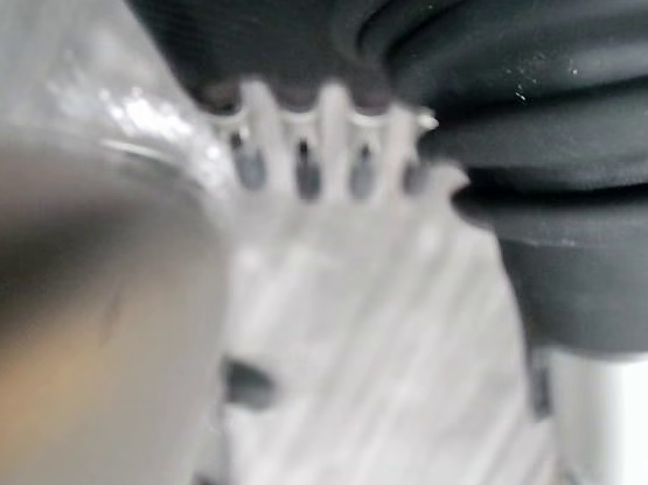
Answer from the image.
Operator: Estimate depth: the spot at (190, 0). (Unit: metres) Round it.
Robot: 0.07 metres
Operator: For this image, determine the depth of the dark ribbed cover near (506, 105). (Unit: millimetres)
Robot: 58 millimetres
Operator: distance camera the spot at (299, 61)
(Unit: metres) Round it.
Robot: 0.08 metres
